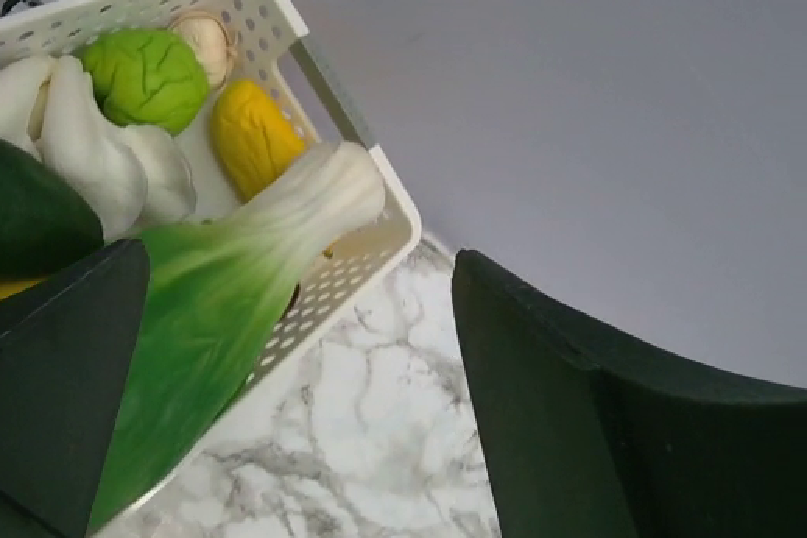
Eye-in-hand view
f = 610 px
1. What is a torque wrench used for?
It tightens a bolt or nut to a chosen amount of turning force.
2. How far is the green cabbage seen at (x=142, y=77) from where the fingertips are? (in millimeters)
It's 208 mm.
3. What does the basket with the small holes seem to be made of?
White plastic
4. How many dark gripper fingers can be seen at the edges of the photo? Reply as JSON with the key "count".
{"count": 2}
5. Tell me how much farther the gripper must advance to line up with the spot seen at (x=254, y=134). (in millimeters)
That'd be 186 mm.
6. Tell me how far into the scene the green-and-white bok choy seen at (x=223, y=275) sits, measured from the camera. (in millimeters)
Close to 255 mm.
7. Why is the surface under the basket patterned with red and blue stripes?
It isn't striped; the surface has a white and grey marble pattern.
